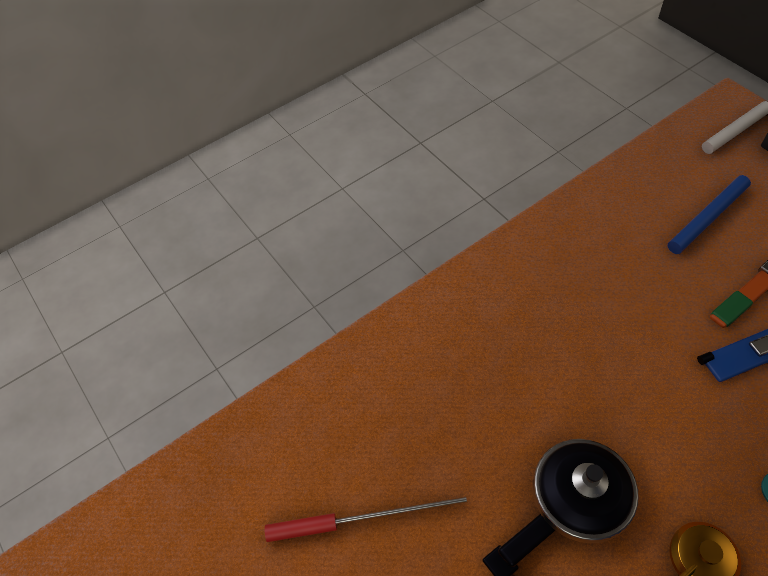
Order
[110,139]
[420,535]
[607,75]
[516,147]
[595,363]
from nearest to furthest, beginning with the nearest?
[420,535], [595,363], [110,139], [516,147], [607,75]

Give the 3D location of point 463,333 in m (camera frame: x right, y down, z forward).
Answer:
(0.134, 0.077, 1.152)

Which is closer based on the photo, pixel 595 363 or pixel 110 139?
pixel 595 363

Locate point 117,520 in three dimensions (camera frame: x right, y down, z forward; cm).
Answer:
(-39.3, 34.3, 100.9)

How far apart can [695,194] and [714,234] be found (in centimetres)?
9.7

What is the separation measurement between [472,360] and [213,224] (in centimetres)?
140.4

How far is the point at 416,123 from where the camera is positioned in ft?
8.200

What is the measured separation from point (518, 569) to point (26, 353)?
1.681 metres

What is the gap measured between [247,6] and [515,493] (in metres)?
1.831

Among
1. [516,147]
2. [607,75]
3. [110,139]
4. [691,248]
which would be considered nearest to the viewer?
[691,248]

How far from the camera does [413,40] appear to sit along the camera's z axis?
2.767m

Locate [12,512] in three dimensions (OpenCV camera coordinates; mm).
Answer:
(-965, 583, 1779)

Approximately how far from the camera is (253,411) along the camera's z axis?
3.590 feet

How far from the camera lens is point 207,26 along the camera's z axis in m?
2.176

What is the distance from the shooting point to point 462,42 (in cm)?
274.3

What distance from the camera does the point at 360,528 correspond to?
98.3 centimetres

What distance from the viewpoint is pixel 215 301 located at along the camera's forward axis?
2.112 metres

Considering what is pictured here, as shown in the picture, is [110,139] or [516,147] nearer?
[110,139]

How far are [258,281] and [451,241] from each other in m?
0.624

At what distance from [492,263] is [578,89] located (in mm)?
1586

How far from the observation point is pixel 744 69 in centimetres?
256.2

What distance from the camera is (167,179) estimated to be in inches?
94.98

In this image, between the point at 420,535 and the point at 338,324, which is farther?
the point at 338,324
